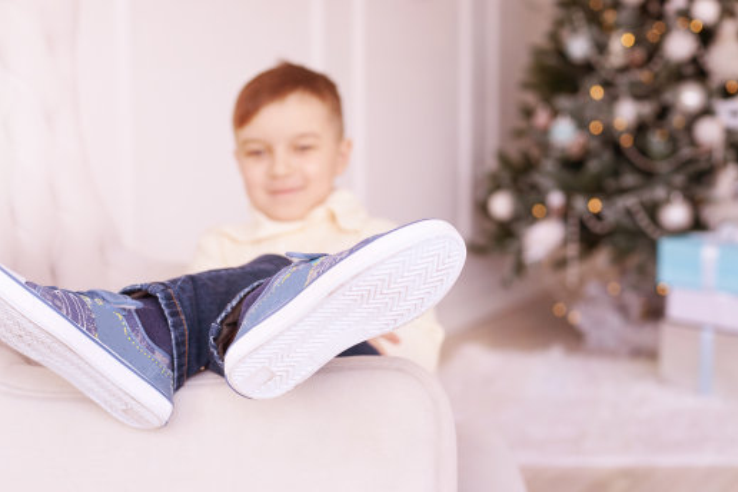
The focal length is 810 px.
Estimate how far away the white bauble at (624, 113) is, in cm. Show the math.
Opposite edges: (626, 96), (626, 126)
Physical size ≈ 9.4 cm
Size in the image = 126 - 96 = 30 px
Depth = focal length * physical size / size in the image = 810 * 9.4 / 30 = 253.8 cm
